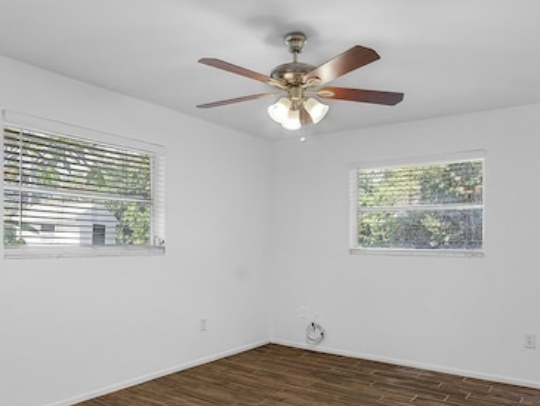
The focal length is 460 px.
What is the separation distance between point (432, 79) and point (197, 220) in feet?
8.12

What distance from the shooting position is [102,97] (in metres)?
3.75

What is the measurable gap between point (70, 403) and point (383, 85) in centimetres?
332

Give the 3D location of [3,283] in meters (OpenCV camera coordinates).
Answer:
(-1.75, 0.54, 3.07)

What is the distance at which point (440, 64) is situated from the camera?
3.07 m

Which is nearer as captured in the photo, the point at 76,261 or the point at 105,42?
the point at 105,42

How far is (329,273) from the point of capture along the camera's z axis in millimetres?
4966

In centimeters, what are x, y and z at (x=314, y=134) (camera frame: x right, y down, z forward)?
(50, -75, 511)

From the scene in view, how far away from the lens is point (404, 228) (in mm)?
4591

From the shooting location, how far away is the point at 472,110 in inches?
161

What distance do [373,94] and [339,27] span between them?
0.40 m

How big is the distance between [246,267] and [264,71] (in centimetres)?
247

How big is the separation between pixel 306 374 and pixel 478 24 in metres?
3.10

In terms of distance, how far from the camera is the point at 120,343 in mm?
3754

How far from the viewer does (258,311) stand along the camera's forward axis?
521cm

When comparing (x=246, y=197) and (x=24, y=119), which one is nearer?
(x=24, y=119)

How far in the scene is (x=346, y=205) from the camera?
4899 millimetres

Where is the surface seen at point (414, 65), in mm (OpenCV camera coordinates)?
(983, -916, 3100)

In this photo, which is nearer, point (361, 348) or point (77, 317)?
point (77, 317)

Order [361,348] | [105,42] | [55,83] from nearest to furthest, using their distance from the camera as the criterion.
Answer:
[105,42] → [55,83] → [361,348]

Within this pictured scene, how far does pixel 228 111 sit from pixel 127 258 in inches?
62.6

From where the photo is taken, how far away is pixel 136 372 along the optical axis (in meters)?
3.86

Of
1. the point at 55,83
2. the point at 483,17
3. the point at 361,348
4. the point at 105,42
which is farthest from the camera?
the point at 361,348
